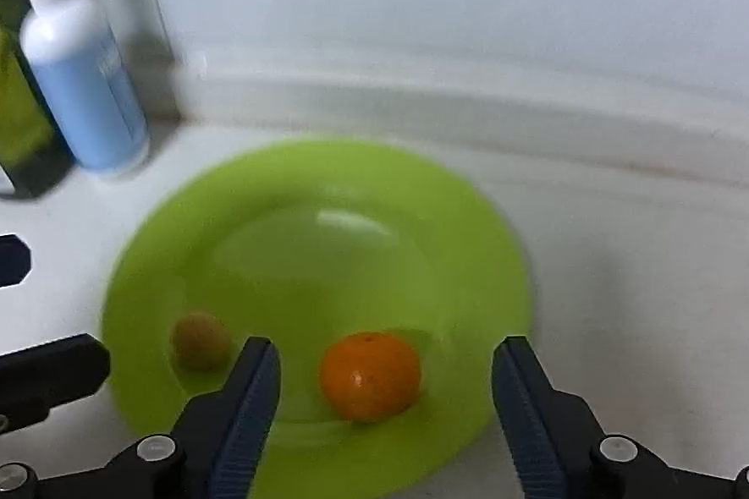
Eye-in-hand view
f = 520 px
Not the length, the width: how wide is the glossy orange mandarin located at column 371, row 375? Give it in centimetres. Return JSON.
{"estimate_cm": 4.3}
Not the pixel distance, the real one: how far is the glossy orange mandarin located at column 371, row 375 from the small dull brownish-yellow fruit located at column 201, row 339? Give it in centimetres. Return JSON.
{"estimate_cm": 8.5}
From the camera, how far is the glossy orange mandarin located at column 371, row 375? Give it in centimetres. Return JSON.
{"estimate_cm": 20.1}
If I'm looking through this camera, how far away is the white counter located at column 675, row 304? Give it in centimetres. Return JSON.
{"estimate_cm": 25.7}
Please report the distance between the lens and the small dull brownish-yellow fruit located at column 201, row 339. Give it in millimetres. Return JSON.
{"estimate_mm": 228}
